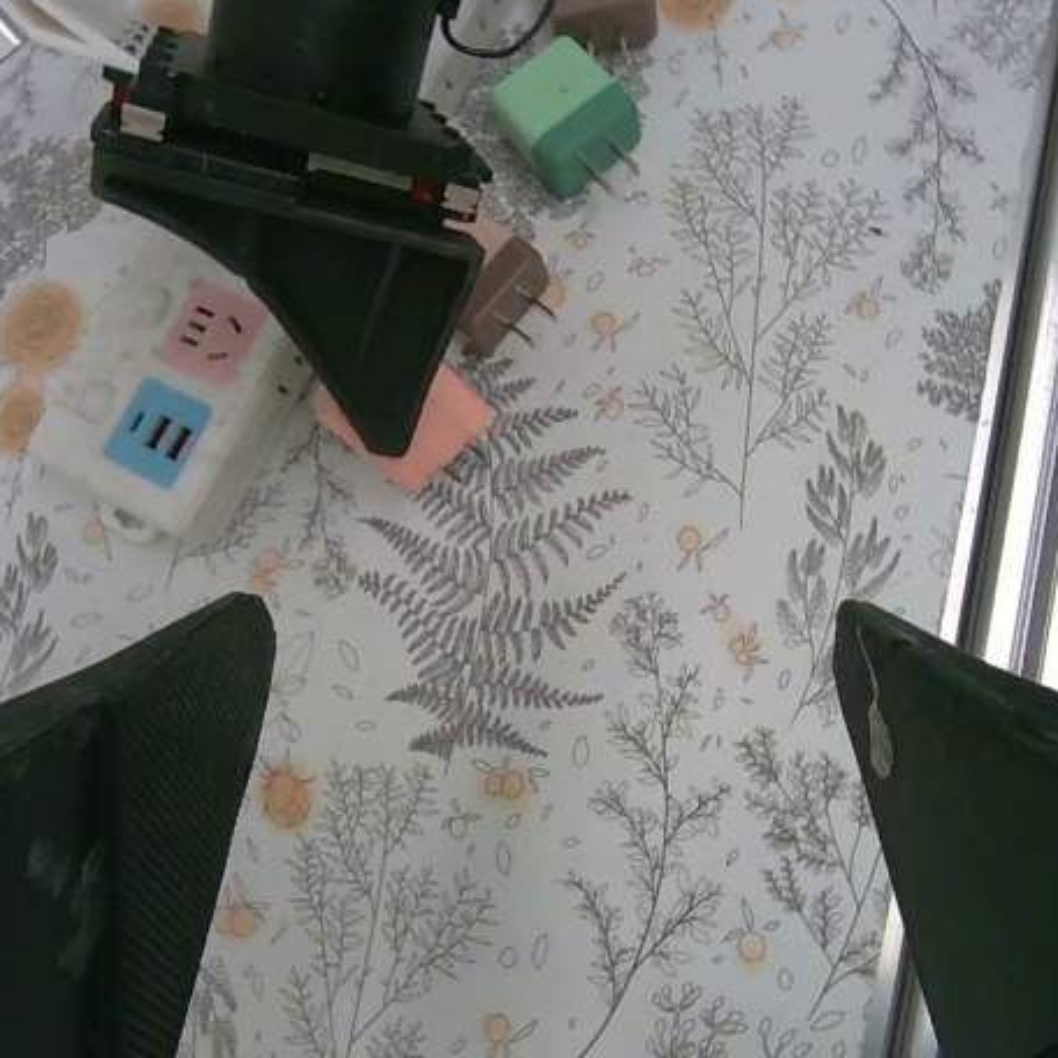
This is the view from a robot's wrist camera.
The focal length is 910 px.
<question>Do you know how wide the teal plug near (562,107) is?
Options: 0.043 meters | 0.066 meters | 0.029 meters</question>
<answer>0.043 meters</answer>
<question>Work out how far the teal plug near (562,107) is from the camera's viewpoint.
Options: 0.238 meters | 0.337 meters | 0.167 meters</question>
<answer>0.337 meters</answer>
